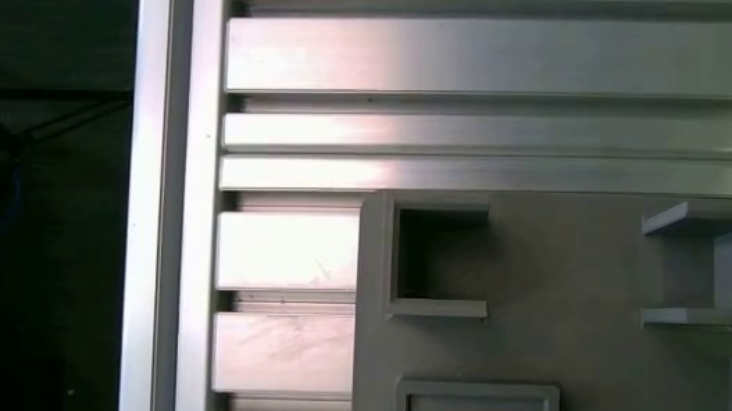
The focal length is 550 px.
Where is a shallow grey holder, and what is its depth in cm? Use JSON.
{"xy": [727, 250], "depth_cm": 19.9}
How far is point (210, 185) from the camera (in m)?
0.22
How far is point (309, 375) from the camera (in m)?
0.22
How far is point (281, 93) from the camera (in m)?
0.22
